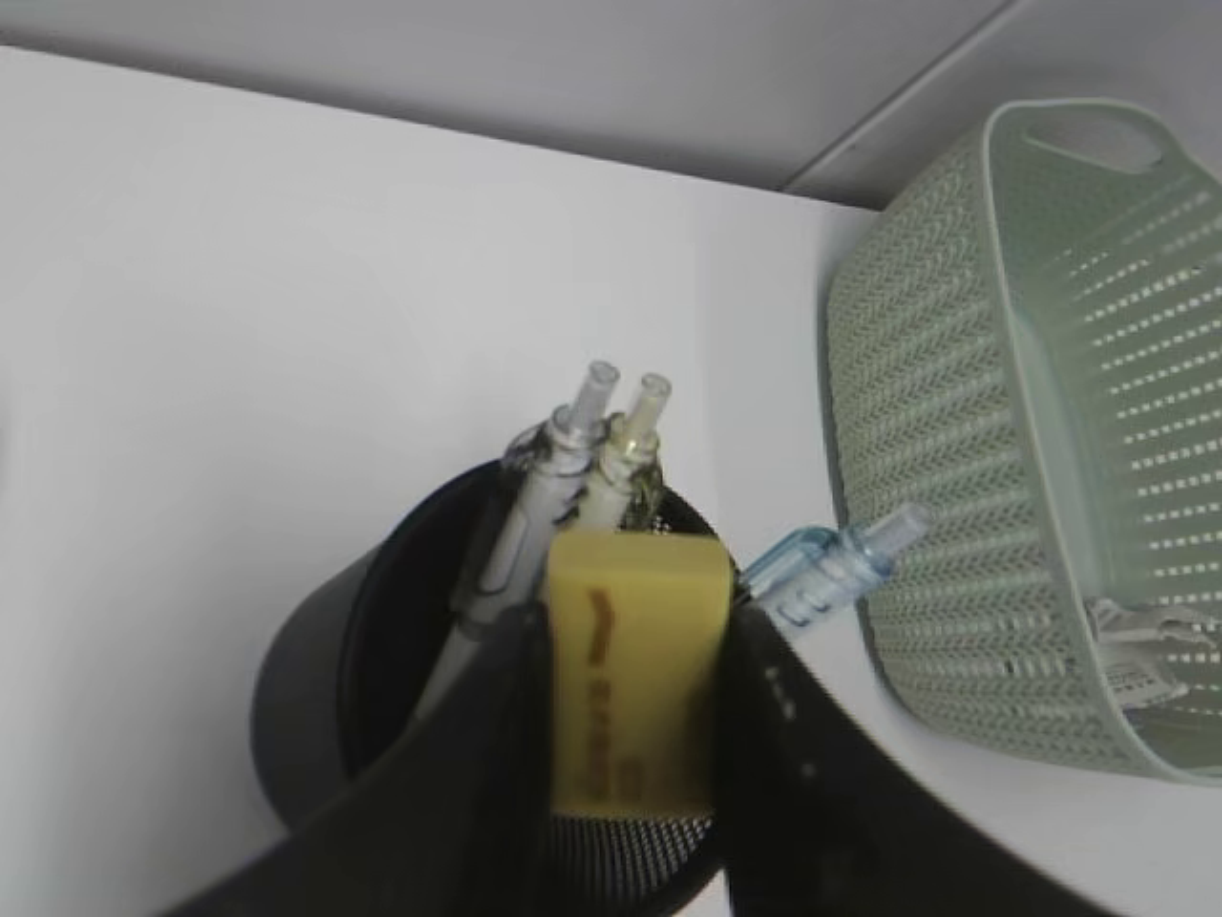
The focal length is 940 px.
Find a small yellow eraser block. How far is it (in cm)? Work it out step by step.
Location: (638, 602)
Edge pixels: (625, 816), (642, 533)
Size in the image = √((642 - 625)² + (816 - 533)²) = 284 px
Real size ≈ 3.3 cm
Depth = focal length · real size / size in the image = 940 · 3.3 / 284 = 10.9 cm
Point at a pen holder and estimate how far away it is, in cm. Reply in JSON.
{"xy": [350, 660], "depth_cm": 14.6}
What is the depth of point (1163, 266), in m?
0.360
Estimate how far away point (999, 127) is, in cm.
29.4
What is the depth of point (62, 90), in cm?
25.0
